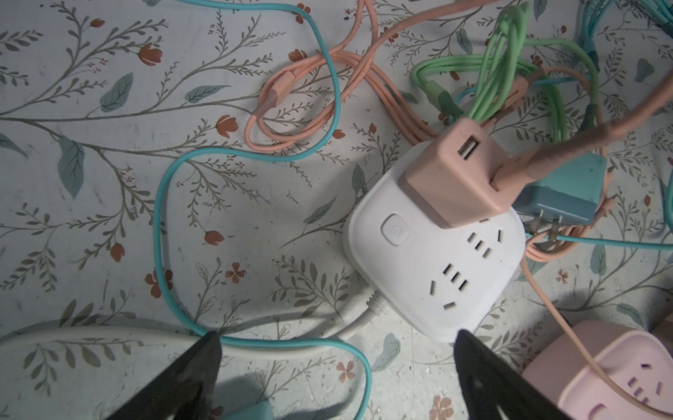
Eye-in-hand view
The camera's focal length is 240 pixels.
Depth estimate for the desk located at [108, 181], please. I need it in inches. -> I'd say 6.1 inches.
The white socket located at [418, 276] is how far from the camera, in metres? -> Approximately 0.138 metres.
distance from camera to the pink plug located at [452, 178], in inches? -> The depth is 4.1 inches.
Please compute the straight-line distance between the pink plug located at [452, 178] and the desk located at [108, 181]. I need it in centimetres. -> It's about 20.5 centimetres.
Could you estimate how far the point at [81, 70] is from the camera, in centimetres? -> I'd say 16.3 centimetres.
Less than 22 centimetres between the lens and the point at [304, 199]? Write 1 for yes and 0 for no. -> 1
